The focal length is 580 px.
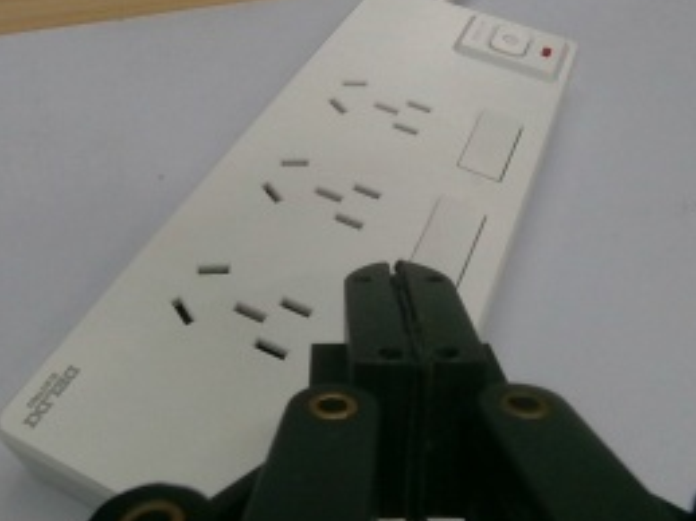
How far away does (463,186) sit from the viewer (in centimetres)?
17.1

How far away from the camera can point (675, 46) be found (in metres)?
0.277

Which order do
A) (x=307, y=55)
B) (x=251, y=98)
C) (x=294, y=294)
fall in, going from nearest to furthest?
(x=294, y=294)
(x=251, y=98)
(x=307, y=55)

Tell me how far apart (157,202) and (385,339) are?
130 millimetres

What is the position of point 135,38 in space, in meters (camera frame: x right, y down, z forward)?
(-0.089, -0.092, 0.242)

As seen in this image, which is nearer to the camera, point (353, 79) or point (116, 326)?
point (116, 326)

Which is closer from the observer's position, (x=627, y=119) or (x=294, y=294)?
(x=294, y=294)

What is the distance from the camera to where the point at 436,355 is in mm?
77

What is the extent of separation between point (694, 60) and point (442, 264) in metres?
0.203

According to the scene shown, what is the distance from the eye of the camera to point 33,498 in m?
0.129

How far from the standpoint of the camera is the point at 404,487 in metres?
0.078

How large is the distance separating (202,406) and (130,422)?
1.5 centimetres

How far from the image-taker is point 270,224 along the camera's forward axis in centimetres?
15.6

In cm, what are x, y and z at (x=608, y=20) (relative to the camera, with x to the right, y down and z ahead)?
(12.6, -11.6, 28.7)

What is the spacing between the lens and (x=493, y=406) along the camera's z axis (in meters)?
0.071

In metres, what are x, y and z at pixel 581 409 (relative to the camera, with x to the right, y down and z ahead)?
(0.063, 0.040, 0.157)

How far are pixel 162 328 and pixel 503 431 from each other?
0.091 meters

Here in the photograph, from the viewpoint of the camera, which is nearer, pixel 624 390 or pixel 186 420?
pixel 186 420

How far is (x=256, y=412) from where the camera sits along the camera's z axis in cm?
12.3

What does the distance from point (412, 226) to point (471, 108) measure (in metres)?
0.058

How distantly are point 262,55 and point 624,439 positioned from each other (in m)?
0.194

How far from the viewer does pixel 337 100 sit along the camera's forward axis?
19.0cm

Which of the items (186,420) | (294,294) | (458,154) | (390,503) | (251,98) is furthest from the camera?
(251,98)
